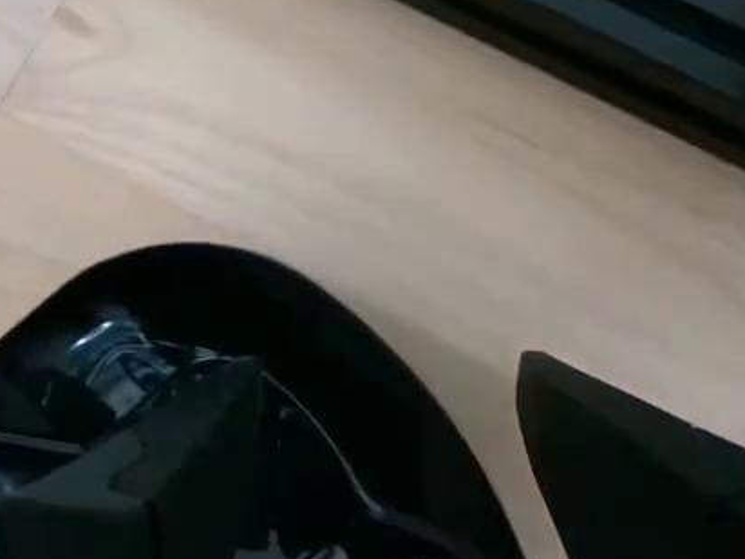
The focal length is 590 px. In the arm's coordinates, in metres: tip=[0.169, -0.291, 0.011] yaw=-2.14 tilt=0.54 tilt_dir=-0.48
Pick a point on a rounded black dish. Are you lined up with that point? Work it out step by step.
Rounded black dish: at (330, 350)
Spot straight below the gripper: (384, 377)
Error right in the picture ~ -0.010 m
Error up in the picture ~ 0.005 m
Picture right, in the arm's axes = (cos(yaw), sin(yaw)) = (cos(-2.14), sin(-2.14)) = (-0.539, -0.842)
Picture up, in the arm's axes = (-sin(yaw), cos(yaw)) = (0.842, -0.539)
Move = error right * picture right + error up * picture up = -0.010 * (-0.539, -0.842) + 0.005 * (0.842, -0.539) = (0.010, 0.006) m
New position = tip + move = (0.169, -0.291) + (0.010, 0.006) = (0.179, -0.285) m
Distance to move = sqrt(0.010**2 + 0.006**2) = 0.012 m
Lined up (within 0.02 m)? 0.012 < 0.02, so yes
